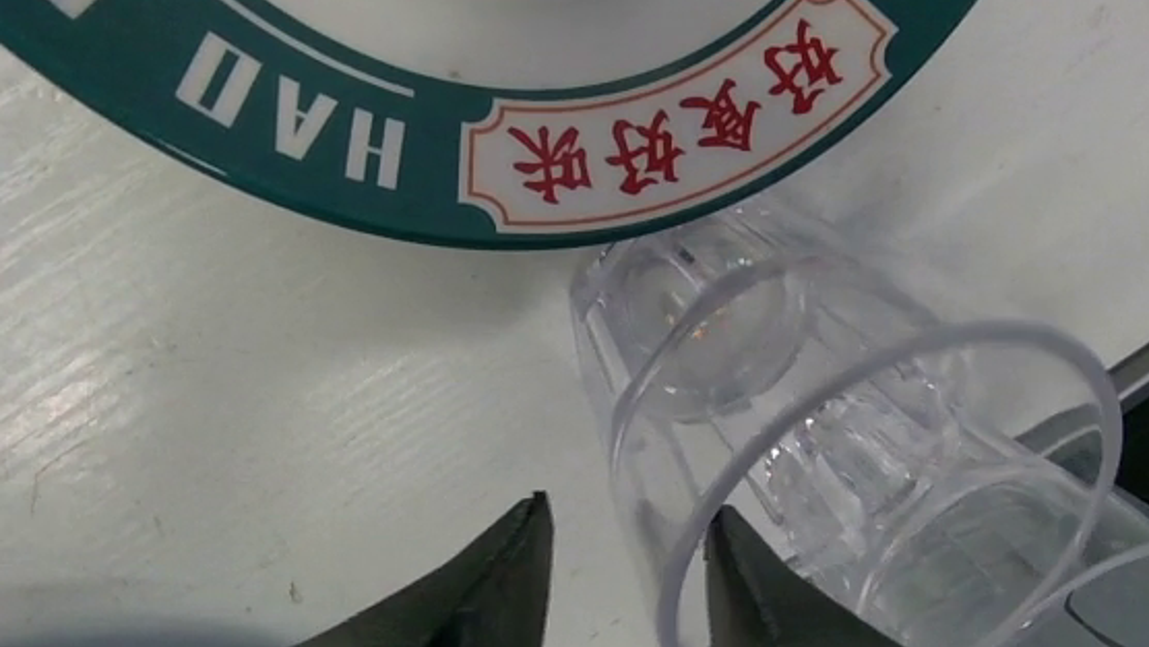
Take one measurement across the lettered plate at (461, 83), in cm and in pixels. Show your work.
Physical size ≈ 14.1 cm
Edge pixels: (58, 84), (899, 84)
Size in pixels = 899 - 58 = 841 px
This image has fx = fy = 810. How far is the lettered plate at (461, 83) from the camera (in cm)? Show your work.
Distance = focal length * physical size / size in pixels = 810 * 14.1 / 841 = 13.6 cm
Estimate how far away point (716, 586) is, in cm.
11.9
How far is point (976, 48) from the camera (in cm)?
18.6
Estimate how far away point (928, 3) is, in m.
0.155
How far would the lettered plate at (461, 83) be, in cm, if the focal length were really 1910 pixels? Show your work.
Distance = focal length * physical size / size in pixels = 1910 * 14.1 / 841 = 32.0 cm
